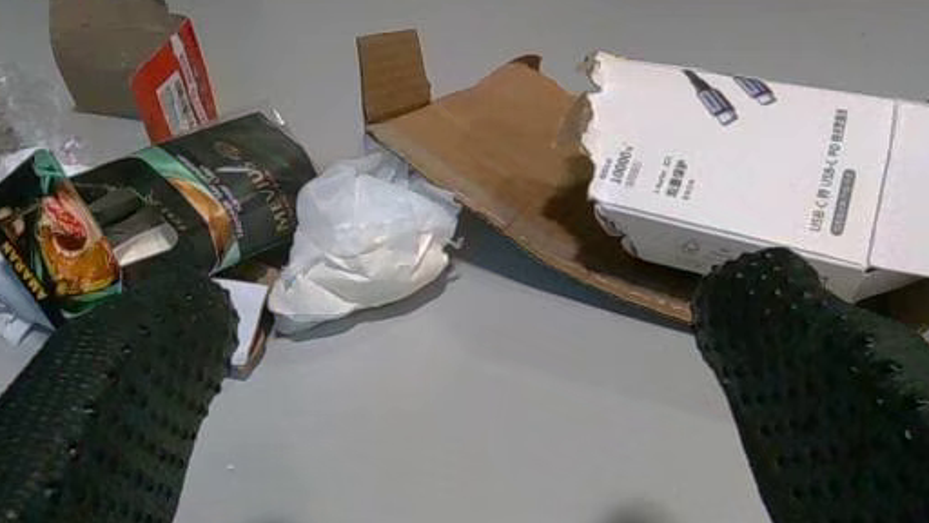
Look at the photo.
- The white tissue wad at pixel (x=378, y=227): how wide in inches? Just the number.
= 2
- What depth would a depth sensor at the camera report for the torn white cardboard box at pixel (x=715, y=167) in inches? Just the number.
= 8
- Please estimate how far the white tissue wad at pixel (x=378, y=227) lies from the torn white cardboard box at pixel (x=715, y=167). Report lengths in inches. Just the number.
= 4
